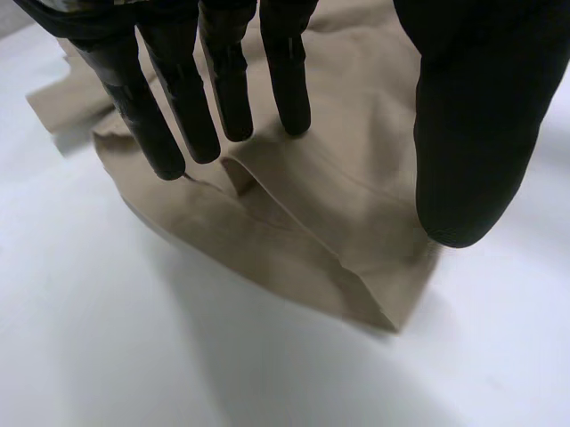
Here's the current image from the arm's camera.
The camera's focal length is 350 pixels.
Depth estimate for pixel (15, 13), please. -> 613 millimeters
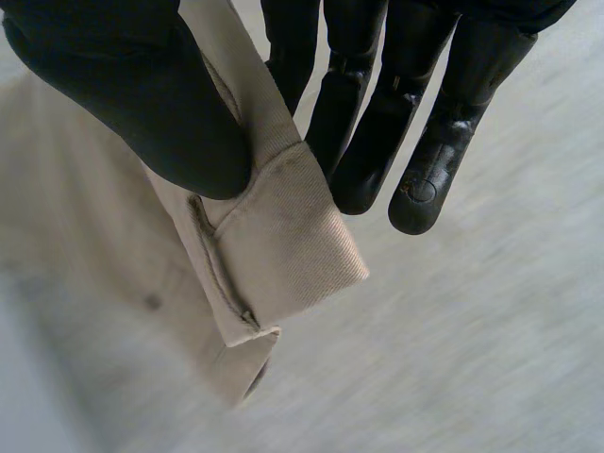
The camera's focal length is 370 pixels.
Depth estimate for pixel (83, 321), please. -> 503 millimeters
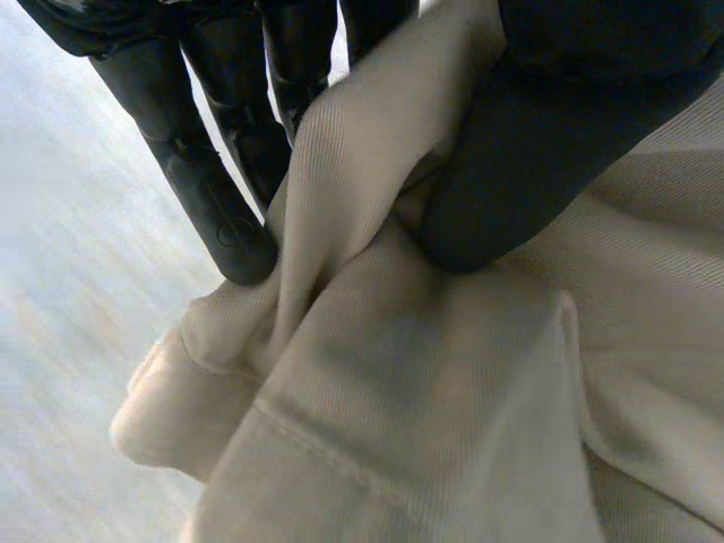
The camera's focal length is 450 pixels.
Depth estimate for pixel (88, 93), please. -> 497 millimeters
